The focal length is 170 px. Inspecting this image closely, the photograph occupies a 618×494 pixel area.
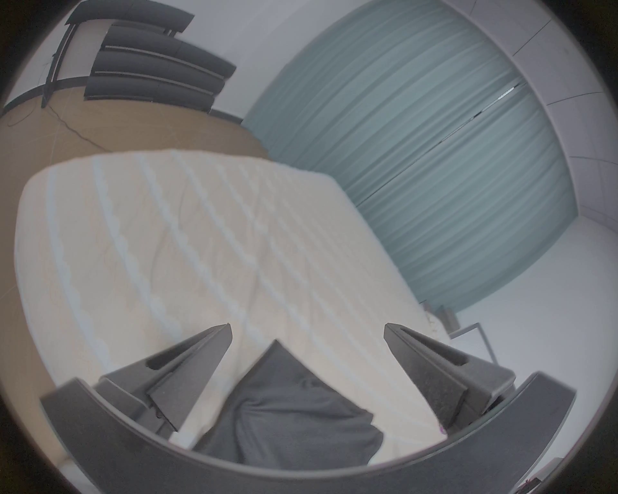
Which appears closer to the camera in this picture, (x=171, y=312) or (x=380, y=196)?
(x=171, y=312)

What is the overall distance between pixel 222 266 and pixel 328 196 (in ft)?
2.40

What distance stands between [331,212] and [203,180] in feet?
1.83

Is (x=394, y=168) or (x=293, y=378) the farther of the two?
(x=394, y=168)

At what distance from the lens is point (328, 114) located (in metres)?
1.30

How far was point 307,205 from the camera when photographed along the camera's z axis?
1.908 feet

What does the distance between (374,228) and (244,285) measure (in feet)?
4.93

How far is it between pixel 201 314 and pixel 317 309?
0.22 meters

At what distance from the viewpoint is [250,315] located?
0.22 metres

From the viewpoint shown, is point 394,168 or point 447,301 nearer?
point 394,168

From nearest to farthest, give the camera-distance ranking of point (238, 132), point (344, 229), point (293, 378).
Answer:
point (293, 378), point (344, 229), point (238, 132)

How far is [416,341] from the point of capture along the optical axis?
2.59 inches

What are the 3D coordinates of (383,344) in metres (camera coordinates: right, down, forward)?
(0.231, 0.301, 0.445)

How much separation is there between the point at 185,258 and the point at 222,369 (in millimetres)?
147

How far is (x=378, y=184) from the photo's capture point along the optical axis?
4.537 ft

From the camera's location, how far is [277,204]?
0.43 m

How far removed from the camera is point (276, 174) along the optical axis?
541 mm

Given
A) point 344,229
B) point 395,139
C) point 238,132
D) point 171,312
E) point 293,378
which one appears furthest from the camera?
point 238,132

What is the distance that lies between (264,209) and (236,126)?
6.070 ft

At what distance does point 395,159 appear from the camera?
1.25 meters

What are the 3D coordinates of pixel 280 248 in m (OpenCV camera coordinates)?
(-0.058, 0.002, 0.346)

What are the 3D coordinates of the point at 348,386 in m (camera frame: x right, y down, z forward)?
(0.080, 0.274, 0.266)

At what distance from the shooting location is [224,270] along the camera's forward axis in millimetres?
228
